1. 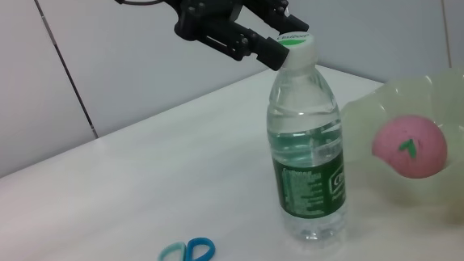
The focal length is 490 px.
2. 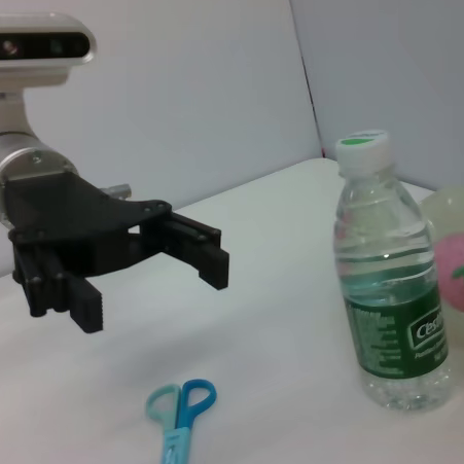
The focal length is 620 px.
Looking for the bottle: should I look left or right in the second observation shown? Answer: right
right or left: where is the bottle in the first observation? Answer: right
